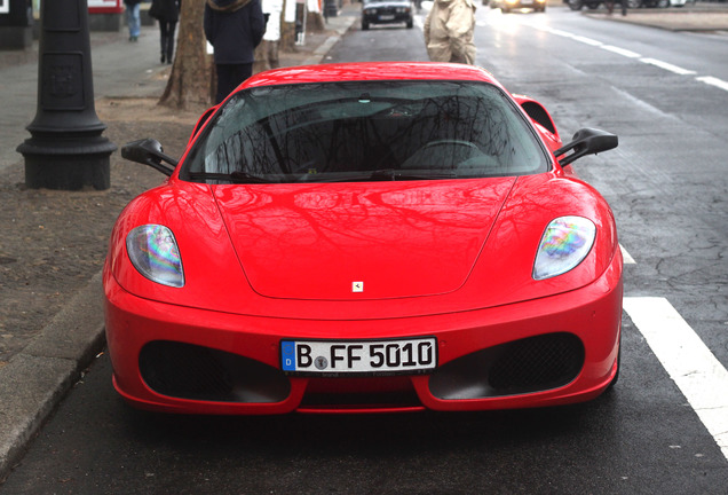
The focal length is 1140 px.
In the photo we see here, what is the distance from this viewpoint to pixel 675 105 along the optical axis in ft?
49.9

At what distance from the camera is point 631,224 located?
780cm

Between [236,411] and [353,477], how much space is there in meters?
0.46

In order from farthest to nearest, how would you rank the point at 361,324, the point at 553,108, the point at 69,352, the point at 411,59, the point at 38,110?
the point at 411,59 > the point at 553,108 > the point at 38,110 > the point at 69,352 > the point at 361,324

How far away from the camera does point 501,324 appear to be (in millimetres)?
3629

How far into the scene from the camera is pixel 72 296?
5699mm

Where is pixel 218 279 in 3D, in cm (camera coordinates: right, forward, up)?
(-49, 387, -11)

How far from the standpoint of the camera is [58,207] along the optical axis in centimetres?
789

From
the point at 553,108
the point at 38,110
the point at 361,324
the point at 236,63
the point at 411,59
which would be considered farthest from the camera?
the point at 411,59

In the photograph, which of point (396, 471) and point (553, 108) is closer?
point (396, 471)

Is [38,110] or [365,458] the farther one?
[38,110]

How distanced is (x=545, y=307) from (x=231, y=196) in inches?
54.1

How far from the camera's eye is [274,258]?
3.94 m

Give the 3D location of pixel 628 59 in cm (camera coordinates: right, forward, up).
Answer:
(542, 2336, 385)

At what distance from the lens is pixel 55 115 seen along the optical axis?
332 inches

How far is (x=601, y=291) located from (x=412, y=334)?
2.27ft

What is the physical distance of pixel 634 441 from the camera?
3.87m

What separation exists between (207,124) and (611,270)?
78.2 inches

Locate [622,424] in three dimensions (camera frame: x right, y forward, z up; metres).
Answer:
(0.92, 4.05, -0.63)

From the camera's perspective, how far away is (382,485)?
3.56 m

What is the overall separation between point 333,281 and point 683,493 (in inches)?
50.6

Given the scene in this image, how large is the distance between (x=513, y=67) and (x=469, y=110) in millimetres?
17346

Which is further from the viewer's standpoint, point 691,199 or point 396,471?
point 691,199
